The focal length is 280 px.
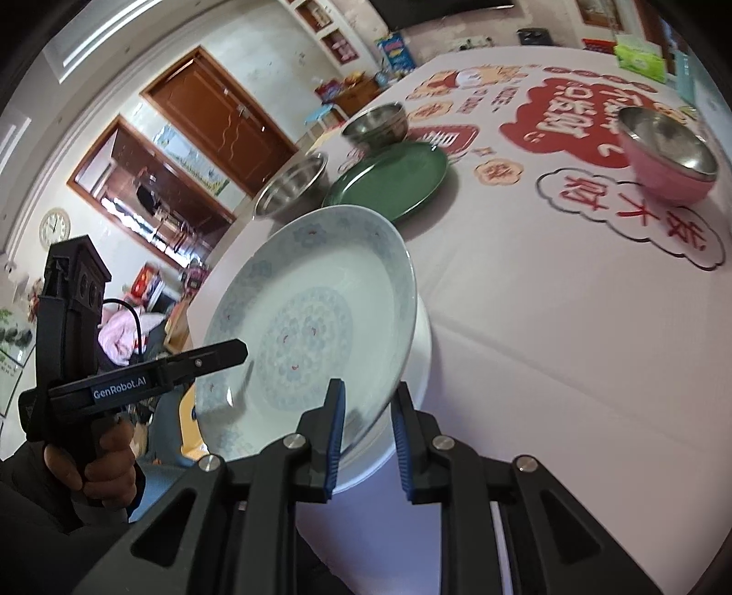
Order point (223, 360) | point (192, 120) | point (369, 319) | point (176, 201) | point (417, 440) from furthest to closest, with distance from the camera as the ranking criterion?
point (176, 201) > point (192, 120) > point (223, 360) > point (369, 319) > point (417, 440)

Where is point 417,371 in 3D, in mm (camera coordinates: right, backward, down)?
(35, -192, 39)

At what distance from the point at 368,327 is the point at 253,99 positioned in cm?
377.9

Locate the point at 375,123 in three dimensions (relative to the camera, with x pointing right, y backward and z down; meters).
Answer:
(0.013, -0.385, -0.318)

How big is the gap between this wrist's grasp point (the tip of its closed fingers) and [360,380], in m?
0.008

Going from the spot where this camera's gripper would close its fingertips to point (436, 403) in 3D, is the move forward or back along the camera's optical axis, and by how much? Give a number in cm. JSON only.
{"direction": "forward", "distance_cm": 5.6}

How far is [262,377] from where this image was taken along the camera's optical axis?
17.7 cm

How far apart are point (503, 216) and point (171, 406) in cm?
144.6

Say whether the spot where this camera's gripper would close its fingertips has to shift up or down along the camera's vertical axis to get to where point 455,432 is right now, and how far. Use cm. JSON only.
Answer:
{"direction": "down", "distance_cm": 4.1}

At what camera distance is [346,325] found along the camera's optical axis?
0.155 metres

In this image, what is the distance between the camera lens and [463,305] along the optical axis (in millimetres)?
210

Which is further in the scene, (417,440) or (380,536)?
(380,536)

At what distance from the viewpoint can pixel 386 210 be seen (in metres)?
0.306

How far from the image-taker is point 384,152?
1.169 ft

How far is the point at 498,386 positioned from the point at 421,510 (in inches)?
3.89

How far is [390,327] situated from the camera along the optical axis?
132mm

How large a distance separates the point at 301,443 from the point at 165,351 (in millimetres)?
1962

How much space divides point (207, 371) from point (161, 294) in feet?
9.177

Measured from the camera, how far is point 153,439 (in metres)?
1.025

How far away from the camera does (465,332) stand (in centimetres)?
19.9

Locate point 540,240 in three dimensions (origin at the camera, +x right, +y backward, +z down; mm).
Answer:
(146, -198, -64)

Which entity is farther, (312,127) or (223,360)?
(312,127)

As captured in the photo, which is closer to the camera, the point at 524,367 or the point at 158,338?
the point at 524,367

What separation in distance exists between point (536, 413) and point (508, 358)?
0.142 feet

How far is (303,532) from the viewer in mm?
179

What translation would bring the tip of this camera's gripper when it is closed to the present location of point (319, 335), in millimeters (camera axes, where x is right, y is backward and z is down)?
(-29, -35, -25)

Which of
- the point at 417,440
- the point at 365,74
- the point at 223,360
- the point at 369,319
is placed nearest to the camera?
the point at 417,440
